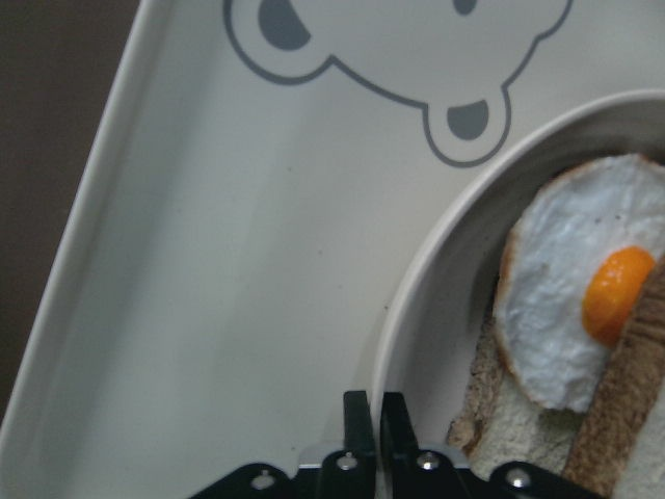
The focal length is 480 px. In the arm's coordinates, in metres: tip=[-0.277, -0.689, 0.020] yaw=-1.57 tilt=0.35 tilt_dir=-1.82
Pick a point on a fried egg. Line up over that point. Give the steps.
Fried egg: pixel (585, 244)
Spot straight below the gripper: (355, 402)
Offset right in the image ≈ 0.066 m
Offset up in the image ≈ 0.059 m
Image right, in the arm's axes = (cos(yaw), sin(yaw)) = (cos(-1.57), sin(-1.57)) = (0.001, -1.000)
Image up, in the arm's axes = (-sin(yaw), cos(yaw)) = (1.000, 0.001)
Move = offset right × image right + offset up × image up = 0.066 × (0.001, -1.000) + 0.059 × (1.000, 0.001) = (0.059, -0.066) m
Goal = tip + move = (-0.277, -0.689) + (0.059, -0.066) = (-0.218, -0.755) m
Distance to move = √(0.059² + (-0.066)²) = 0.089 m
Already lined up (within 0.02 m)? 0.089 ≥ 0.02, so no
